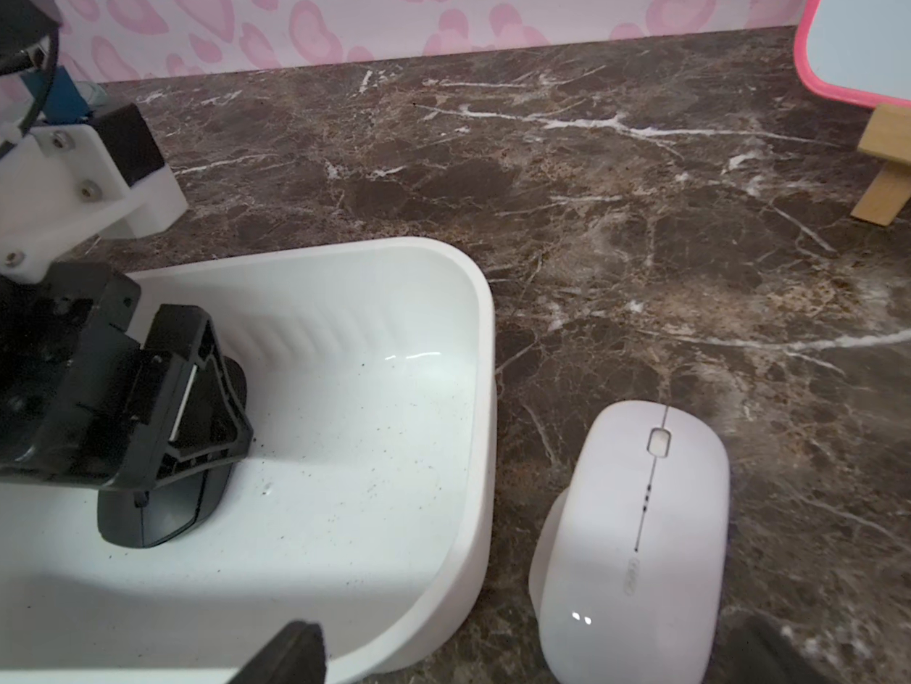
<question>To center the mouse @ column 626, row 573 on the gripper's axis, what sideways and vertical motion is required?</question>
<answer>3.5 cm right, then 4.0 cm down</answer>
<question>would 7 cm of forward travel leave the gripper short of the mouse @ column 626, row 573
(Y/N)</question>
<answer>N</answer>
